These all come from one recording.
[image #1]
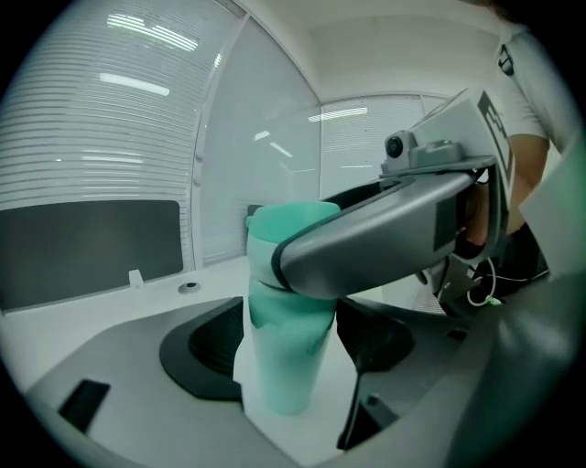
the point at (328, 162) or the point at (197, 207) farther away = The point at (328, 162).
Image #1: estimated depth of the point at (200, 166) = 429 mm.
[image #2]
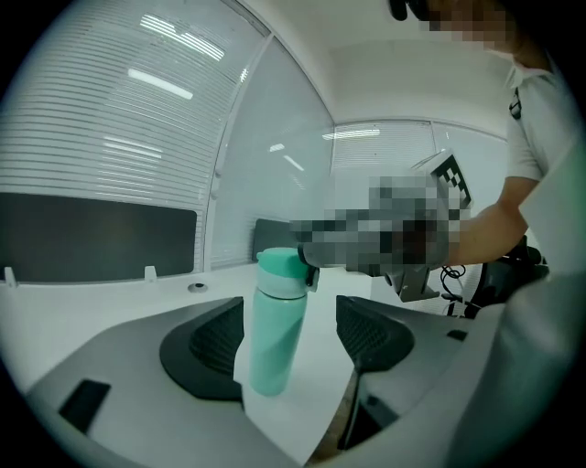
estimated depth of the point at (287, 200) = 955 mm.
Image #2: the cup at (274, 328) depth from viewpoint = 126 mm.
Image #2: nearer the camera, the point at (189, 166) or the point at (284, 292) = The point at (284, 292).
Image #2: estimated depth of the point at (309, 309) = 405 mm.
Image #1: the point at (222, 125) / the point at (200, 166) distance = 224 mm.
